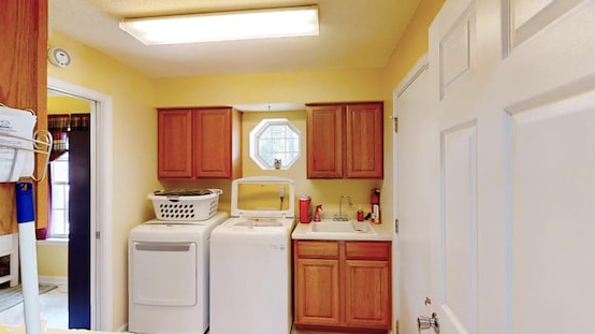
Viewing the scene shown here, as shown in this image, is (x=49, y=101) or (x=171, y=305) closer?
(x=171, y=305)

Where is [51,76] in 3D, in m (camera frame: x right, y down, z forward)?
(-1.58, -0.58, 1.87)

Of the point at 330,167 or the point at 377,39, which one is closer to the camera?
the point at 377,39

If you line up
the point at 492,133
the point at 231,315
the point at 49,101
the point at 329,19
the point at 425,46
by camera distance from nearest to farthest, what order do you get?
the point at 492,133 < the point at 425,46 < the point at 329,19 < the point at 231,315 < the point at 49,101

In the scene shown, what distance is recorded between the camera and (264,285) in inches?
89.9

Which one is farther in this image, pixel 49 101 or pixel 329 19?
pixel 49 101

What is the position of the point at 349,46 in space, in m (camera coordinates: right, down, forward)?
(0.41, -0.94, 2.19)

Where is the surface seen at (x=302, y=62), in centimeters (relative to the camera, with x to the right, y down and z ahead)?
(5, -93, 252)

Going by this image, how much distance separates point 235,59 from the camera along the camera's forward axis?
245 cm

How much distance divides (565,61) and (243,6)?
1.64m

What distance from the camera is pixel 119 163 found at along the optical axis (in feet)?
8.06

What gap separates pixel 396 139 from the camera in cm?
214

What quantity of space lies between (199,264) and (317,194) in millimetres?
1303

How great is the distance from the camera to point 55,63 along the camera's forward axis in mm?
1867

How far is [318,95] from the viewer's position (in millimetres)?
2714

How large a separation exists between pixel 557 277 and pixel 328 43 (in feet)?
6.74

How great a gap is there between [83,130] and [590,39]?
3028 mm

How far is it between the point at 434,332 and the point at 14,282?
14.4ft

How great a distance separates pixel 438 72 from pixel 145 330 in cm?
285

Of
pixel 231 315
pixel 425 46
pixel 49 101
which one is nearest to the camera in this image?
pixel 425 46

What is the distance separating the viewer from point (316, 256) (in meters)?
2.41

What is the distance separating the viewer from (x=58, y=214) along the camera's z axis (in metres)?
3.64

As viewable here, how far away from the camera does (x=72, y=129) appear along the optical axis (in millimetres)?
2591
